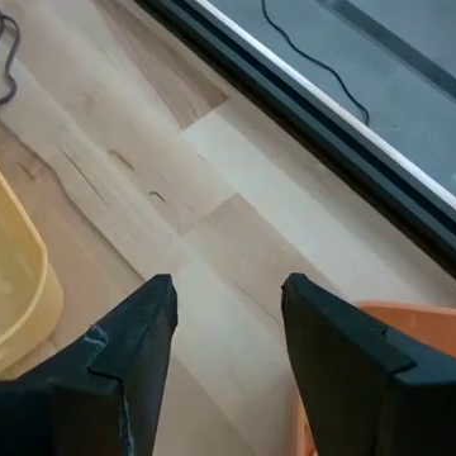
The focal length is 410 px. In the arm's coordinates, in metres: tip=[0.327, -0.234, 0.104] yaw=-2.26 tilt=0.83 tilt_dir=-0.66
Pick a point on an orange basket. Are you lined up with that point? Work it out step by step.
Orange basket: at (451, 332)
Spot straight below the gripper: (221, 358)
Offset right in the image ≈ 0.092 m
Offset up in the image ≈ 0.003 m
Image right, in the arm's axes = (cos(yaw), sin(yaw)) = (cos(-2.26), sin(-2.26)) = (-0.636, -0.772)
Image up, in the arm's axes = (-sin(yaw), cos(yaw)) = (0.772, -0.636)
Move = offset right × image right + offset up × image up = 0.092 × (-0.636, -0.772) + 0.003 × (0.772, -0.636) = (-0.056, -0.073) m
New position = tip + move = (0.327, -0.234) + (-0.056, -0.073) = (0.271, -0.307) m
Distance to move = √((-0.056)² + (-0.073)²) = 0.092 m
Lined up (within 0.02 m)? 0.092 ≥ 0.02, so no
